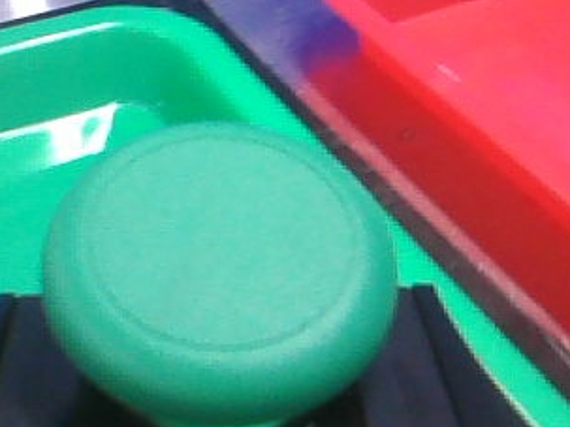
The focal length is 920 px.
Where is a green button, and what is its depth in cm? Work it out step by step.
Location: (221, 260)
Endpoints: (85, 175), (354, 377)
Size in the image = √((354 − 85)² + (377 − 175)²) = 336 px
Physical size ≈ 3.3 cm
Distance = focal length × physical size ÷ size in the image = 920 × 3.3 ÷ 336 = 9.0 cm
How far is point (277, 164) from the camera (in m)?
0.10
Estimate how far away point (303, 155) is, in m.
0.10
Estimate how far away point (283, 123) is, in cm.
29.6
